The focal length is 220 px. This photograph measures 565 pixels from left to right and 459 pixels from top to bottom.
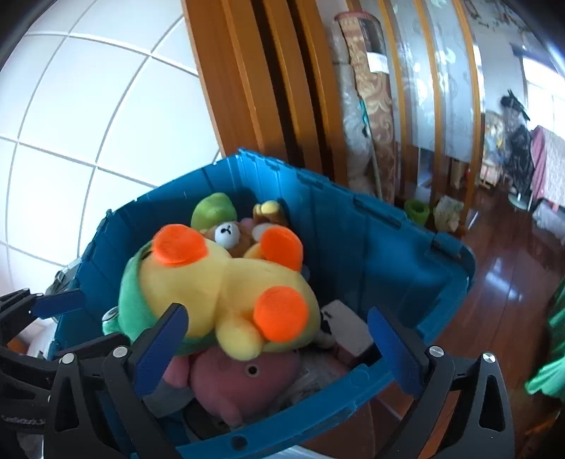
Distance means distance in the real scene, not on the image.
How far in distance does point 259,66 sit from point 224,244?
1.825ft

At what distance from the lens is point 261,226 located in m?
0.36

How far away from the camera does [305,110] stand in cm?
64.7

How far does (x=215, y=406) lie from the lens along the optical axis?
14.0 cm

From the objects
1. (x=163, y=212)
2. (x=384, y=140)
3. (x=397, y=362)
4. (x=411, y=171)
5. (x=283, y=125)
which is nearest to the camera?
(x=397, y=362)

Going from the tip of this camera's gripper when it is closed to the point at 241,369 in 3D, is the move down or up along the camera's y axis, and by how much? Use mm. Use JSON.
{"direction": "down", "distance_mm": 75}

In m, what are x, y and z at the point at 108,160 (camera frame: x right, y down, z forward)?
(-0.556, -0.263, 0.512)

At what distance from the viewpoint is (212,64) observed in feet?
1.51

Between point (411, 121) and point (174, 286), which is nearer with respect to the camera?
point (174, 286)

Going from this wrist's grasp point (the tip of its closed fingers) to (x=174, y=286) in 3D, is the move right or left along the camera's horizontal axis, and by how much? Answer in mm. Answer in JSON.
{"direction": "left", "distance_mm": 77}

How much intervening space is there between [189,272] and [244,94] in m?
0.63

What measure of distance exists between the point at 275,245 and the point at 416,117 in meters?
1.14

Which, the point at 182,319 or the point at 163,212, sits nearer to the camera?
the point at 182,319

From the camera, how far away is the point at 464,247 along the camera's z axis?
4.77 inches

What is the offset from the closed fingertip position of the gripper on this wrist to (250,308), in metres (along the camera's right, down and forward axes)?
(-0.021, 0.010, 0.015)

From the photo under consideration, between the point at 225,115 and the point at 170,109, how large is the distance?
19.9 cm

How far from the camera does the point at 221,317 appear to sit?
14.4 cm

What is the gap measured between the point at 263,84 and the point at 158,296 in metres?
0.65

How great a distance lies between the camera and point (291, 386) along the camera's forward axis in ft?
0.66

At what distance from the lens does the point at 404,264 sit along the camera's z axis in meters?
0.17

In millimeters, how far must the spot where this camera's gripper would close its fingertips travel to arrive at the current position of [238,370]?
91

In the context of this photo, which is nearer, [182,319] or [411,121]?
[182,319]

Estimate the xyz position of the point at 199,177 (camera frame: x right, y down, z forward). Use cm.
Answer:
(-20.1, -16.0, 50.9)

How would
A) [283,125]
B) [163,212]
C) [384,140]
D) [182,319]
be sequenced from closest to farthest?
[182,319]
[163,212]
[283,125]
[384,140]

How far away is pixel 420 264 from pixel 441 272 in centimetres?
2.3

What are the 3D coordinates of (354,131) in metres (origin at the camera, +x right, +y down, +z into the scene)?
(0.306, -0.443, 0.766)

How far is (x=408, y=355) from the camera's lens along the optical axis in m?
0.07
